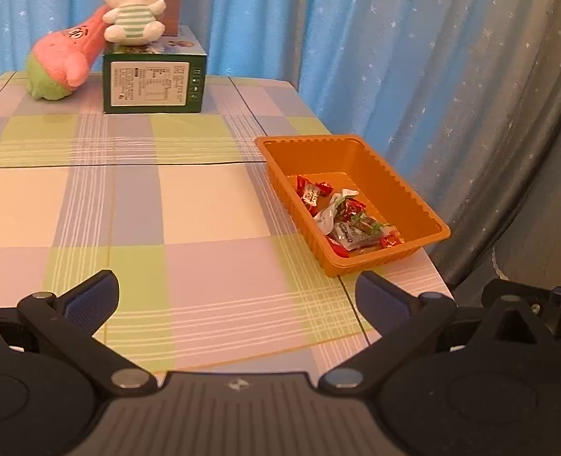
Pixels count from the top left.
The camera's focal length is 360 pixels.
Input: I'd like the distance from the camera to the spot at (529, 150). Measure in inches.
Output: 44.1 inches, roughly.
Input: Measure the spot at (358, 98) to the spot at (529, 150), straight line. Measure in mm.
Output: 722 millimetres
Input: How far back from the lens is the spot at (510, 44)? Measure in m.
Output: It's roughly 0.887 metres from the lens.
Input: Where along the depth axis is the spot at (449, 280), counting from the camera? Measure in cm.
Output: Around 158.4 centimetres.
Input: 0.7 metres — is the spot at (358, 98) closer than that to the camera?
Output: No
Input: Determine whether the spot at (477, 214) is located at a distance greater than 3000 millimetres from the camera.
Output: No
